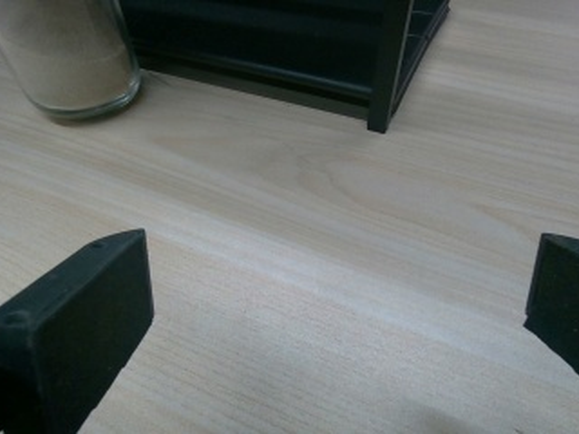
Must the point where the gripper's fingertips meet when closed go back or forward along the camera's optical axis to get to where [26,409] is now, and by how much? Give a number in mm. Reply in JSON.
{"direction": "back", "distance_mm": 53}

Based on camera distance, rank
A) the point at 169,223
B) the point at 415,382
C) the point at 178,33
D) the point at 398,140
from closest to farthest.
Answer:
the point at 415,382 → the point at 169,223 → the point at 398,140 → the point at 178,33

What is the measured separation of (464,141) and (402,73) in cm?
7.5

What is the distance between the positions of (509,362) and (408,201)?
106mm

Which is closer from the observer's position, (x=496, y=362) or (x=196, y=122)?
(x=496, y=362)

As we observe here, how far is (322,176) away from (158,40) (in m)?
0.20

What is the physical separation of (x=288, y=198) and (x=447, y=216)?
3.85 inches

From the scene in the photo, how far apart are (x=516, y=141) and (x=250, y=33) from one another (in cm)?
23.8

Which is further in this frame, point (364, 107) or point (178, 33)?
point (178, 33)

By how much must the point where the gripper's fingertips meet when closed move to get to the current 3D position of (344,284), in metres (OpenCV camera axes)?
(0.016, 0.029, 0.092)

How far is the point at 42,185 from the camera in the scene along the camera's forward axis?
0.26 meters

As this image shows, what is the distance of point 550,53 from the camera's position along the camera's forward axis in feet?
1.21

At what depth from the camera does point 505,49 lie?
37.6 cm

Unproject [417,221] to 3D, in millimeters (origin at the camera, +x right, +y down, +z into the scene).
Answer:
(76, 3, 232)

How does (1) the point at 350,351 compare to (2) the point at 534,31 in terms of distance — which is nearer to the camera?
(1) the point at 350,351

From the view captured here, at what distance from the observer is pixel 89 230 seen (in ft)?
0.77

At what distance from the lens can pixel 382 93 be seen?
0.27 meters

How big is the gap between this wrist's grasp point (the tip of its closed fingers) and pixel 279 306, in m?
0.09

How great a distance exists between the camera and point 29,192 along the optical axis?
0.26 m

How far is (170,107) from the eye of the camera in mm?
319

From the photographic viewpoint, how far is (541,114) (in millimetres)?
300

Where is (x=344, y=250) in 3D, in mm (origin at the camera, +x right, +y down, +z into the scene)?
(31, 19, 219)

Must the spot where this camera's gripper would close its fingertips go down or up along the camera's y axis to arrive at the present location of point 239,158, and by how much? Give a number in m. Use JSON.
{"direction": "up", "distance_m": 0.047}

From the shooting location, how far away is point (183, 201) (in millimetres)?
248

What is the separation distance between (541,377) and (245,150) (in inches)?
8.50

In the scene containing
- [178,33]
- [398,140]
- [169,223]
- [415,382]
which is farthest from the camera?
[178,33]

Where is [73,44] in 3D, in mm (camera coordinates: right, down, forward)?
(-144, -115, 265)
